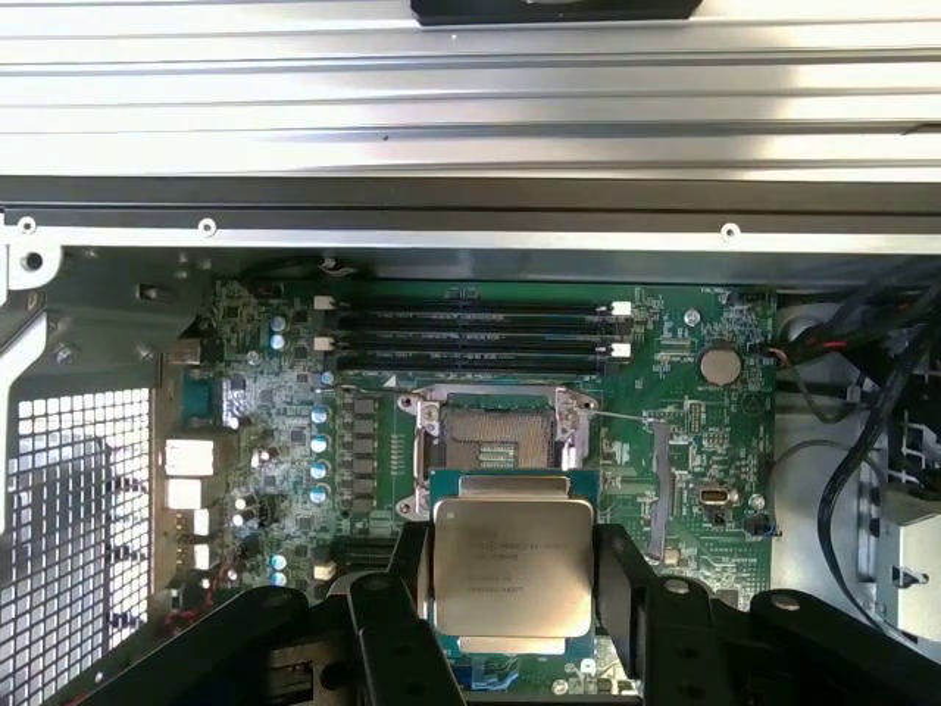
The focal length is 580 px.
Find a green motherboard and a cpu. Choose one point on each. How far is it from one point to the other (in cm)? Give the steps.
Green motherboard: at (671, 368), depth ≈ 30.2 cm
Cpu: at (512, 565), depth ≈ 14.2 cm
Difference across the image ≈ 10.5 cm
Depth difference = 30.2 - 14.2 = 16.0 cm
Total distance = √(difference across the image² + depth difference²) = √(10.5² + 16.0²) = 19.1 cm
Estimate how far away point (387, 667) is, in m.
0.079
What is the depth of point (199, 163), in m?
0.333
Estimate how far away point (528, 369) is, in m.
0.301
